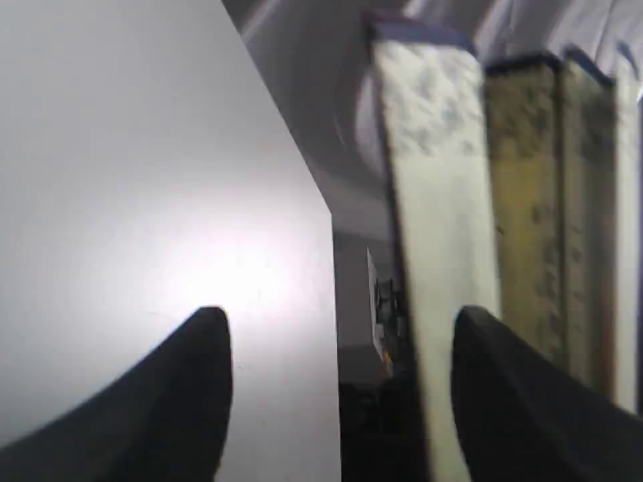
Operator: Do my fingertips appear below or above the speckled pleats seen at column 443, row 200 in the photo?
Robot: below
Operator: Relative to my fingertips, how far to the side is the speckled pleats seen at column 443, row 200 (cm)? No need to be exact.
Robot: right by 2
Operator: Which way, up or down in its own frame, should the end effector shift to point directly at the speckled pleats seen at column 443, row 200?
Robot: up
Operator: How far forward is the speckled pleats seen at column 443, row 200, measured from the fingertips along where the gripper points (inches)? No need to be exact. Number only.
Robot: 1
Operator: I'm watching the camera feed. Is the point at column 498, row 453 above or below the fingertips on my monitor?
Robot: below
